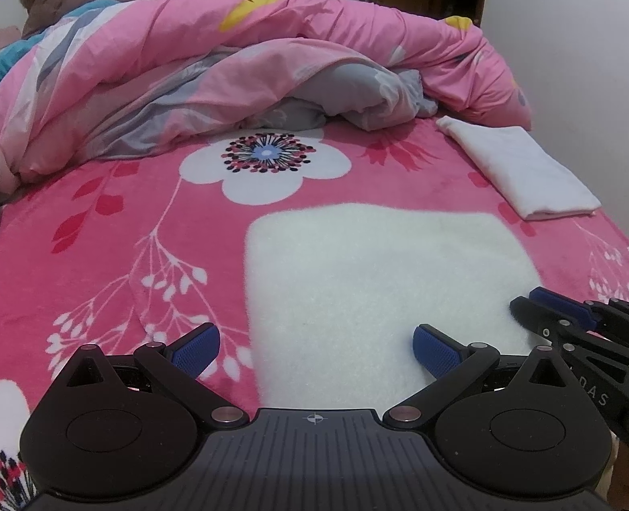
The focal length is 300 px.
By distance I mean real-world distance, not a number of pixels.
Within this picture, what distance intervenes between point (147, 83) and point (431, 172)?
47.9 cm

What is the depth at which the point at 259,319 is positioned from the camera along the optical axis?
0.179 metres

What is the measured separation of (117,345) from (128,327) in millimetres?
19

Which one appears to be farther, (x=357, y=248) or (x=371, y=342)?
(x=357, y=248)

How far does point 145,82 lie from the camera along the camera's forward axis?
373 mm

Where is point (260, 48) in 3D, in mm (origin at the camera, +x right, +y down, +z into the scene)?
(-87, -330, 394)

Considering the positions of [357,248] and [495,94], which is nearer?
[357,248]

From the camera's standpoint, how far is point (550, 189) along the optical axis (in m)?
0.390

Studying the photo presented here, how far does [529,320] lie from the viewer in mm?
147

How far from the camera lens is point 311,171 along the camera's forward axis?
0.403 metres

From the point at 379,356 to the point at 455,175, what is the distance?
0.390m

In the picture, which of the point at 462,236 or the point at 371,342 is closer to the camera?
the point at 371,342

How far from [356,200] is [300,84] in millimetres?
221

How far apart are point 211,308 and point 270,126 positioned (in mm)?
368

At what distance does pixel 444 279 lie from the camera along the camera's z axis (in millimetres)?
185

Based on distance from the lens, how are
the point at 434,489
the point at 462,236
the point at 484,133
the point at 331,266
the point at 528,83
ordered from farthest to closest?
the point at 528,83 > the point at 484,133 > the point at 462,236 > the point at 331,266 > the point at 434,489

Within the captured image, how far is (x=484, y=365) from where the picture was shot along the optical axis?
0.081 metres

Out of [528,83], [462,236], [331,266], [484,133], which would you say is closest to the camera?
[331,266]

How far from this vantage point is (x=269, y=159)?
16.52 inches

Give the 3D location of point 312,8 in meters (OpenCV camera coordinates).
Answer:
(-0.004, -0.451, 0.414)

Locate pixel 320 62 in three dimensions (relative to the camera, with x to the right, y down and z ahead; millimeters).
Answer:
(9, -287, 385)

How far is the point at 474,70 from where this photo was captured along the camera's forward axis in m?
0.548

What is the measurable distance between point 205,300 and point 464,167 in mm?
457
